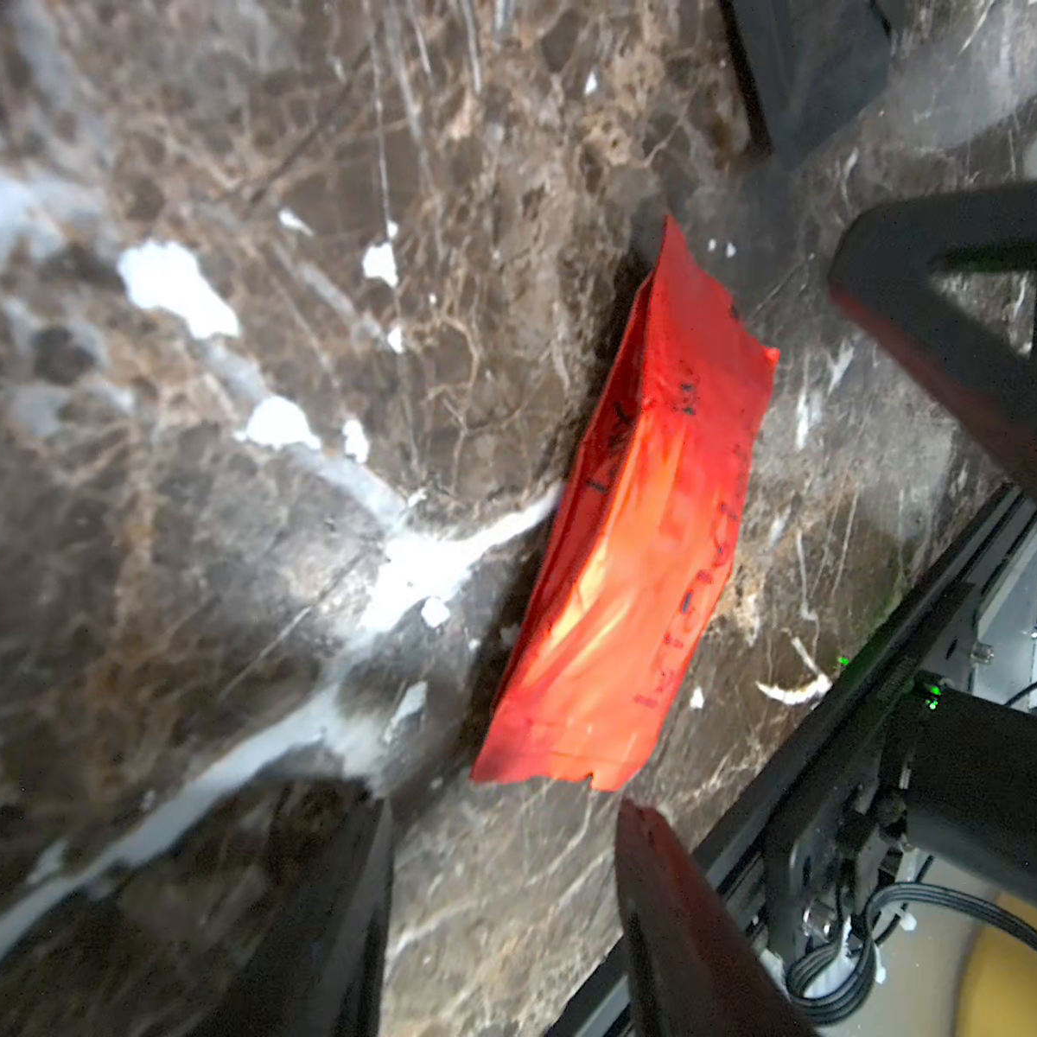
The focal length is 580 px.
**Question:** Longest visible extent of the red sachet at pixel (640, 556) in inches?
**Answer:** 3.9 in

**Question:** Compute the depth of the red sachet at pixel (640, 556) in camera coordinates. Report lengths in inches.
**Answer:** 4.1 in

